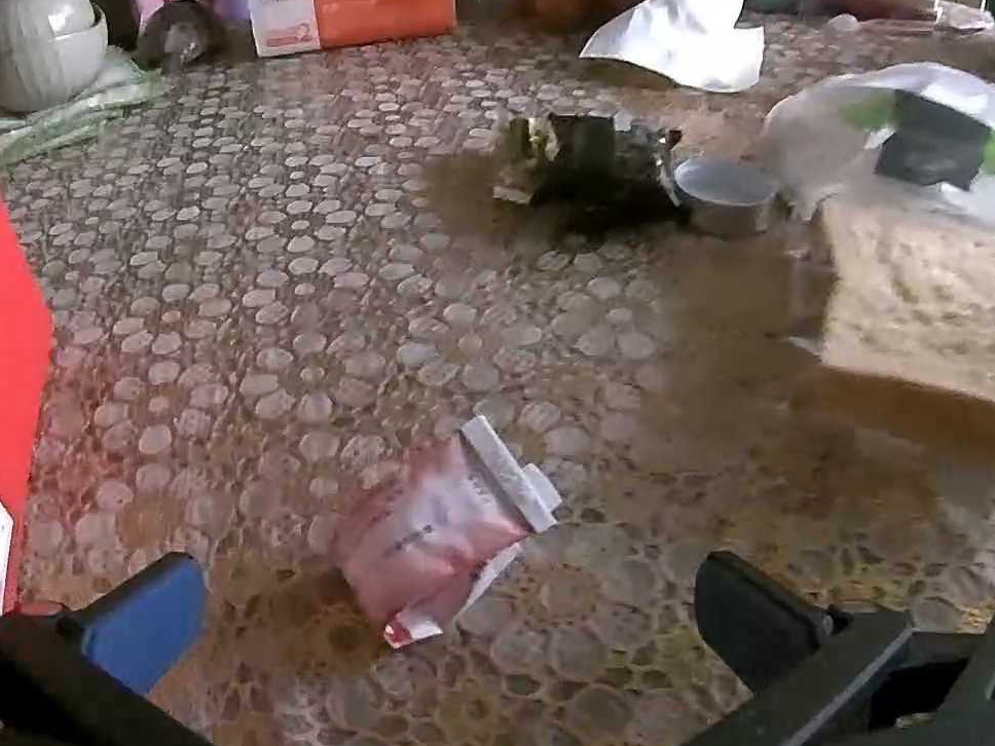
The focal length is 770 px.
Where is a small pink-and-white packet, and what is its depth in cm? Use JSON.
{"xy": [435, 545], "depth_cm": 15.6}
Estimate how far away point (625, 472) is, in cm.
19.3
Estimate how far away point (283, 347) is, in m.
0.241
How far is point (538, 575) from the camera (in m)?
0.173
